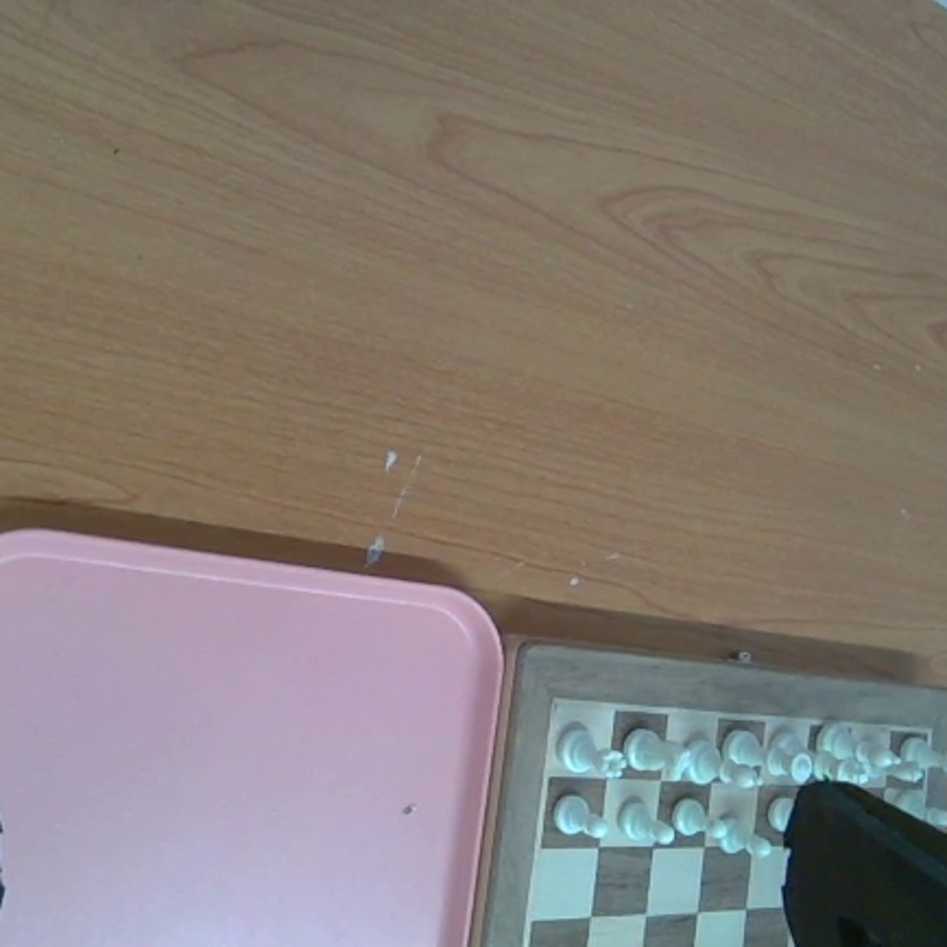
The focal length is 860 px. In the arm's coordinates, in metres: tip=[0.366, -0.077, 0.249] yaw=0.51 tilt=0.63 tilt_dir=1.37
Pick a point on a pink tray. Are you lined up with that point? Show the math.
Pink tray: pixel (232, 753)
Where the gripper would land if lowered vertically: (115, 640)
Offset right in the image ~ 0.042 m
Offset up in the image ~ -0.045 m
Image right, in the arm's axes = (cos(yaw), sin(yaw)) = (cos(0.51), sin(0.51)) = (0.873, 0.488)
Image up, in the arm's axes = (-sin(yaw), cos(yaw)) = (-0.488, 0.873)
Move = offset right * image right + offset up * image up = 0.042 * (0.873, 0.488) + (-0.045) * (-0.488, 0.873) = (0.059, -0.019) m
Goal = tip + move = (0.366, -0.077) + (0.059, -0.019) = (0.425, -0.096) m
Length of the move = sqrt(0.059**2 + (-0.019)**2) = 0.062 m
Lined up (within 0.02 m)? 0.062 >= 0.02, so no
